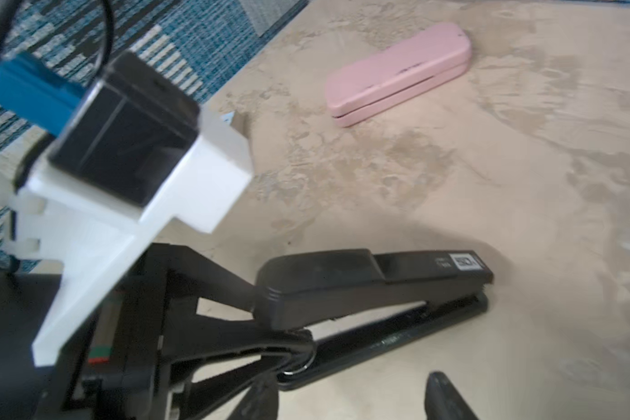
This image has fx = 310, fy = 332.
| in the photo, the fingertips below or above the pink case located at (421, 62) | Below. |
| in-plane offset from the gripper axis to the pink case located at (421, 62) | 7.9 centimetres right, 8.1 centimetres up. |
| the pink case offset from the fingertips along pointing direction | 29.9 centimetres. |
